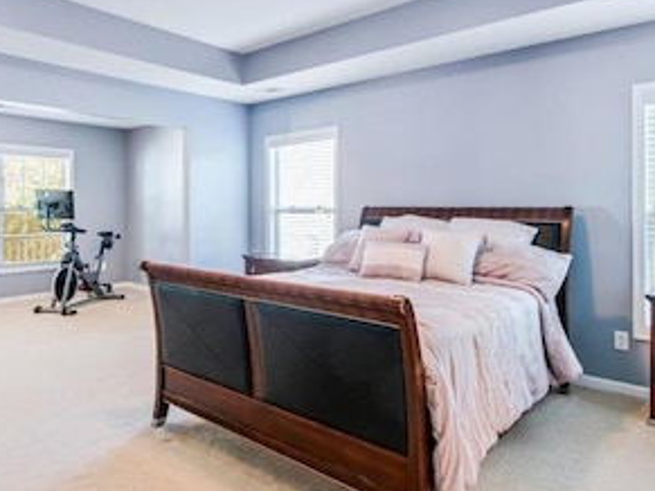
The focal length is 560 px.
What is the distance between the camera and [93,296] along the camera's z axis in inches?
267

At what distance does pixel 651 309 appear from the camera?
363 centimetres

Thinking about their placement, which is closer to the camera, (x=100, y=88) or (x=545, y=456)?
(x=545, y=456)

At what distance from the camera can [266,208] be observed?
6187mm

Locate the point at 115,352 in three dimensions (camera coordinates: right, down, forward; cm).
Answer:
(-181, 89, 449)

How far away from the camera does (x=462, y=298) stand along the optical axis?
323cm

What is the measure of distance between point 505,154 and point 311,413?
9.49ft

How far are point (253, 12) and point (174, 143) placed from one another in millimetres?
2748

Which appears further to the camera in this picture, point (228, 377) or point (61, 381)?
point (61, 381)

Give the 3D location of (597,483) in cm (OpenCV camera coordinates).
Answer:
(117, 106, 280)

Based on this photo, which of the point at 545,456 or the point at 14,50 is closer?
the point at 545,456

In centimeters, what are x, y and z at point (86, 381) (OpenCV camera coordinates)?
(-172, 95, 374)

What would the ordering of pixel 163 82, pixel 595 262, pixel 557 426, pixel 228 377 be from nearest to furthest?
pixel 228 377, pixel 557 426, pixel 595 262, pixel 163 82

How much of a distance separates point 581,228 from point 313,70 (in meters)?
2.40

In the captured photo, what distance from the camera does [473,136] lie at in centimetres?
466

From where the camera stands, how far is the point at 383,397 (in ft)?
7.02

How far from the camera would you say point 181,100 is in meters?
5.47

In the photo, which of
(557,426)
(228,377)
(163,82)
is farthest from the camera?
(163,82)

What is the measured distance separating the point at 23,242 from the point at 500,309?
597cm

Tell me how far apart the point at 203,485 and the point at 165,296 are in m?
1.00

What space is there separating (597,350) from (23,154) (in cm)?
635

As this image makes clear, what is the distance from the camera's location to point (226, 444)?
2902 mm

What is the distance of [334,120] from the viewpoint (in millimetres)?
5519
